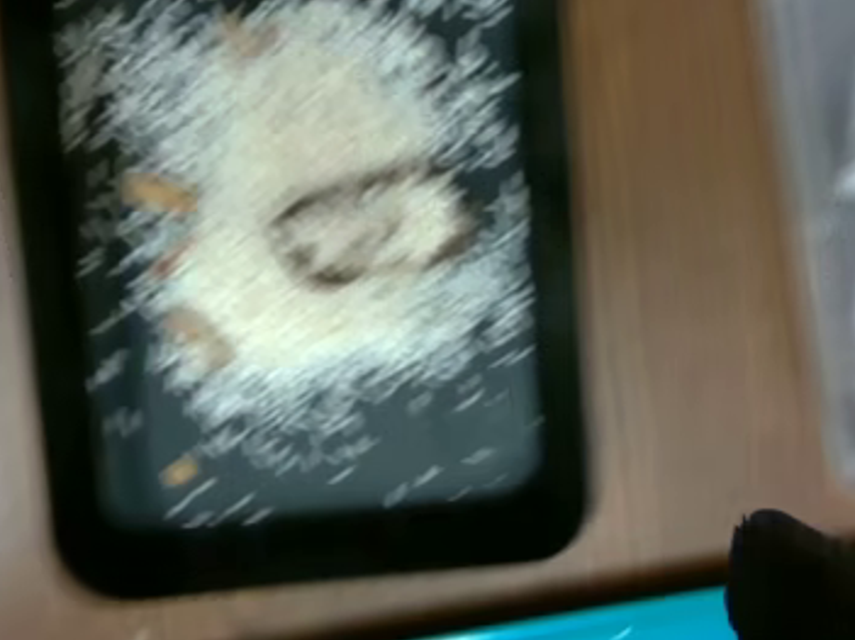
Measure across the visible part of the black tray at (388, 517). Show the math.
Actual size ≈ 20.4 cm
Opposite edges: (21, 212), (566, 180)
Size in the image = √((566 − 21)² + (212 − 180)²) = 546 px
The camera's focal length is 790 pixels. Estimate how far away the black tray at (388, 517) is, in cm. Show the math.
Distance = focal length × actual size ÷ size in the image = 790 × 20.4 ÷ 546 = 29.5 cm
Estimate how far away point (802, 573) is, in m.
0.081
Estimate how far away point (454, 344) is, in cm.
30.3
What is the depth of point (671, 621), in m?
0.314
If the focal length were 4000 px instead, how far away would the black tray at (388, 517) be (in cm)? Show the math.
Distance = focal length × actual size ÷ size in the image = 4000 × 20.4 ÷ 546 = 149.5 cm
